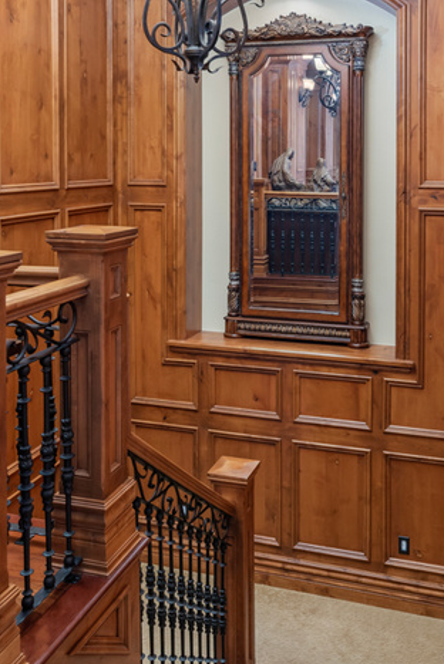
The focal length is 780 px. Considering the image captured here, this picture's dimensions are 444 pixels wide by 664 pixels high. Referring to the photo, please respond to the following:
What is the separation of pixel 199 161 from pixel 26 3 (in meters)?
1.55

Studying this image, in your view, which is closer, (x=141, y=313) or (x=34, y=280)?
(x=34, y=280)

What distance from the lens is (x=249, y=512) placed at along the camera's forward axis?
3.61m

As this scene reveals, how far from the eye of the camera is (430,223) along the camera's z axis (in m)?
4.32

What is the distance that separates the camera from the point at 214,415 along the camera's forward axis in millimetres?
4958

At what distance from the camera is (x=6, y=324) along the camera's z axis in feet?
6.01

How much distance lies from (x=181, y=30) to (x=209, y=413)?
2.68m

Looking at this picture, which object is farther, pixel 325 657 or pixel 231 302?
pixel 231 302

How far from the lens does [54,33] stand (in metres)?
4.16

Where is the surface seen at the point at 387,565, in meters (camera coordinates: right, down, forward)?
(0.97, 1.36, 4.67)

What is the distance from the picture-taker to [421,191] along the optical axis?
4.30 m

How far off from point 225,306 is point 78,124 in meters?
1.53

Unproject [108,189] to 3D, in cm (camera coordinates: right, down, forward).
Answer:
(-72, -91, 492)

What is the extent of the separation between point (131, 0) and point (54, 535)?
3.48 meters

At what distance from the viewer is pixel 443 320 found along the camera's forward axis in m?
4.38

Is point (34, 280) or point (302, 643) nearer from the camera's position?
point (34, 280)

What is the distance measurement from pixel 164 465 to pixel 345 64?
9.15ft

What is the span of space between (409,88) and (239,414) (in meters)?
2.20

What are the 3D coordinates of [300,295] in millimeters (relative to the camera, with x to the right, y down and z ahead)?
(496, -235, 4855)

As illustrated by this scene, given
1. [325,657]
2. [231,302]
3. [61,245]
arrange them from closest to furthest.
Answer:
[61,245] < [325,657] < [231,302]

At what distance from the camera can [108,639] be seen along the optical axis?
94.0 inches

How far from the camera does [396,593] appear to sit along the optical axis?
4.64m

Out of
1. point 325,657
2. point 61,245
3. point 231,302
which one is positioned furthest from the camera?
point 231,302
